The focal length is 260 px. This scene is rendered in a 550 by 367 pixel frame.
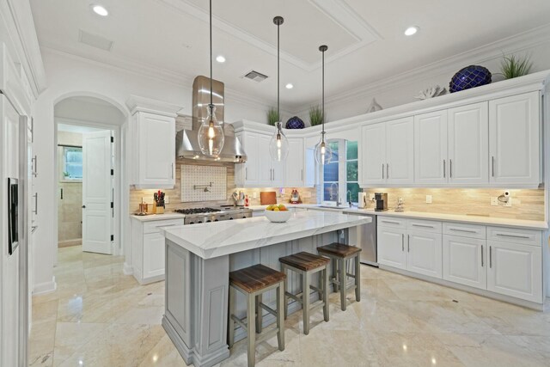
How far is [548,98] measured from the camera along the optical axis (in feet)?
9.99

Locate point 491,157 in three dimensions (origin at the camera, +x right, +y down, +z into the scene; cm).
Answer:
(267, -32, 324)

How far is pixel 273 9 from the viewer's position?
2.75 metres

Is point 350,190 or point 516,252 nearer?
point 516,252

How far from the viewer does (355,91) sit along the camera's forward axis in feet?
16.5

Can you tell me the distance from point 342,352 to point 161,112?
3751 mm

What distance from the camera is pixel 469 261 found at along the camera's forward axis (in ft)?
10.7

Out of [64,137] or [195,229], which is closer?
[195,229]

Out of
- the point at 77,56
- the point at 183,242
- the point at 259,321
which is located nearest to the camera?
the point at 183,242

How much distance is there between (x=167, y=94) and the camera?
4.34 meters

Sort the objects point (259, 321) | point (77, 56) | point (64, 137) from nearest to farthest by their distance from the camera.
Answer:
point (259, 321), point (77, 56), point (64, 137)

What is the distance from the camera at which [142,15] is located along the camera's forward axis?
2.82 m

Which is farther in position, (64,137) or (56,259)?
(64,137)

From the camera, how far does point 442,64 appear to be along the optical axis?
3904 millimetres

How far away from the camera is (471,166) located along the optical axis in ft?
11.2

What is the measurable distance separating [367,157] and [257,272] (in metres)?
3.13

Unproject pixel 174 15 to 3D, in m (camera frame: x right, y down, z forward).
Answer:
(-1.07, -1.80, 2.82)

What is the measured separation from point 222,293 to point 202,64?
3.37 metres

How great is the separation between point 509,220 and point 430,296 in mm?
1336

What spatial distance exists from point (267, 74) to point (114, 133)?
118 inches

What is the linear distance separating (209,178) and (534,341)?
4.55m

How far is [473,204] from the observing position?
3.68 metres

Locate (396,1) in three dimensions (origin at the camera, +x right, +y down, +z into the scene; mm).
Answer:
(1219, -1827, 2643)
